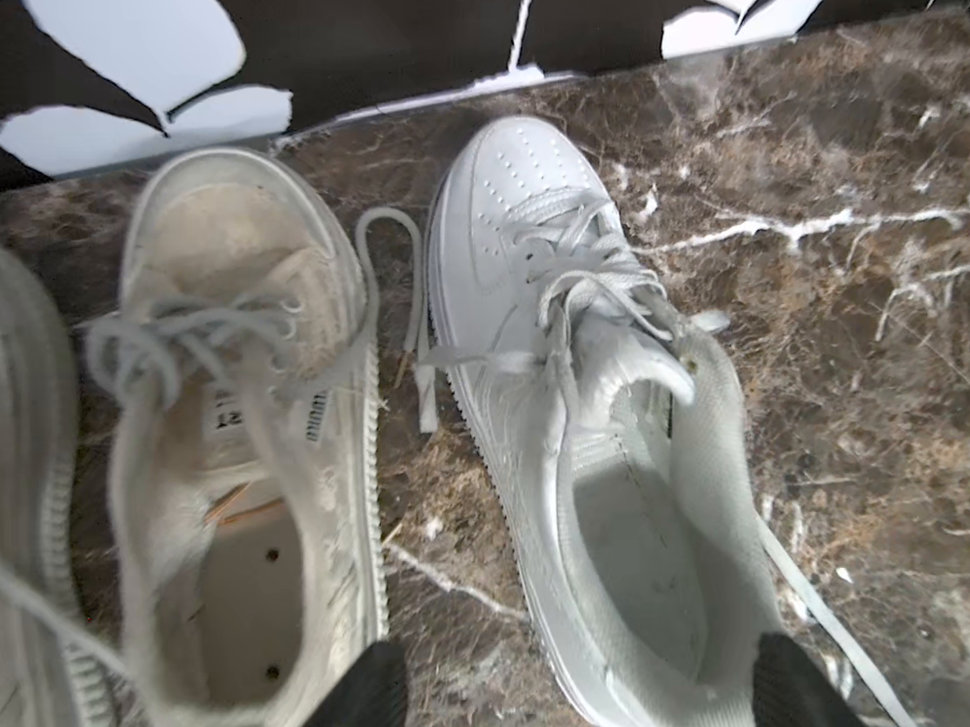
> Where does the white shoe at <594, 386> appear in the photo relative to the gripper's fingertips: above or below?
Above.
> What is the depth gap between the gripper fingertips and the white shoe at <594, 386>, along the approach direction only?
10.0 cm.
